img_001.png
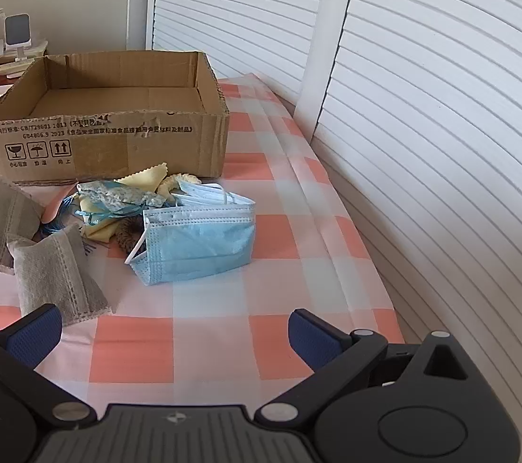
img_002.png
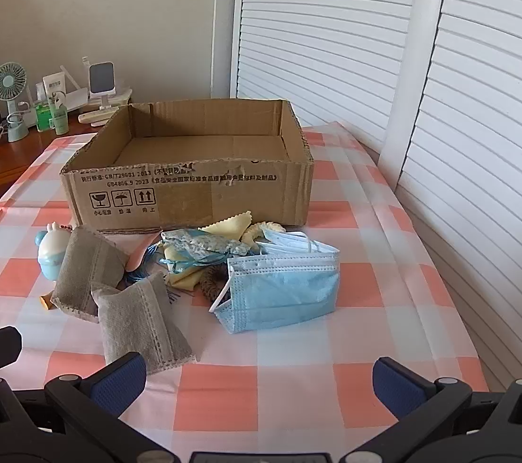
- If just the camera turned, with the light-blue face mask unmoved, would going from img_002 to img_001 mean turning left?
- no
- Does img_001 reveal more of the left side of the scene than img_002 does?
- no
